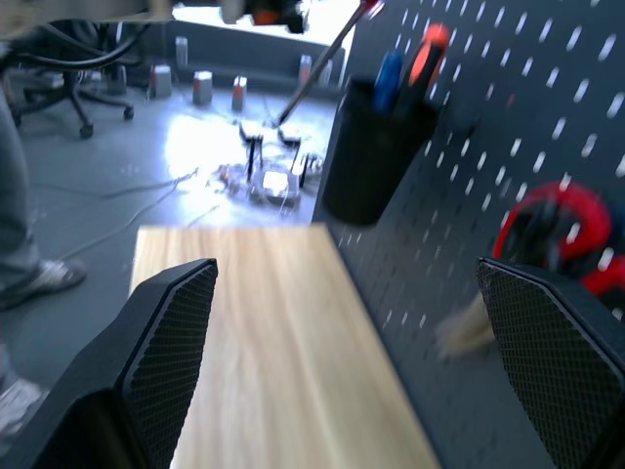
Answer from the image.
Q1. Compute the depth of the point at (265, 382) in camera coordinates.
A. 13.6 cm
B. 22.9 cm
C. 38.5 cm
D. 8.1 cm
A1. C

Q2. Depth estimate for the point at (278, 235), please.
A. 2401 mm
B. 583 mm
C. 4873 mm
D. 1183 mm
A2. B

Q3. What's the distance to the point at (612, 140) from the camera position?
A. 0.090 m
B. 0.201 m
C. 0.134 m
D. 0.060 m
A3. B

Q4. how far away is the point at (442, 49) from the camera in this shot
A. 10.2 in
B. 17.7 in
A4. A

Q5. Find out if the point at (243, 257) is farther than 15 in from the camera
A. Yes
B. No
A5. A

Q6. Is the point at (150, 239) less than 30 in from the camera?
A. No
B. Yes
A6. B

